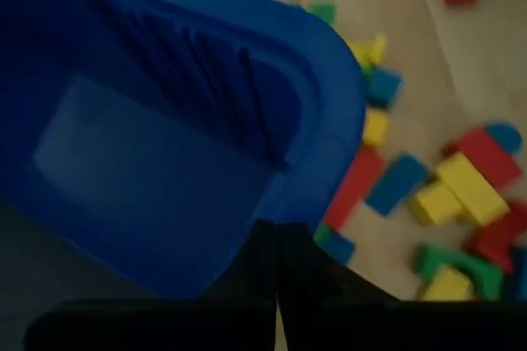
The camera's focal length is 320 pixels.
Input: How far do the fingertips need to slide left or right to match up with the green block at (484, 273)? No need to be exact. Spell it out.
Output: right twenty-one centimetres
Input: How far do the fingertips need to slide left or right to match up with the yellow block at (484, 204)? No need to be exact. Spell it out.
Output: right twenty-one centimetres
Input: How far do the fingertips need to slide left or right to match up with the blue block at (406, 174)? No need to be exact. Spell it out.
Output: right sixteen centimetres
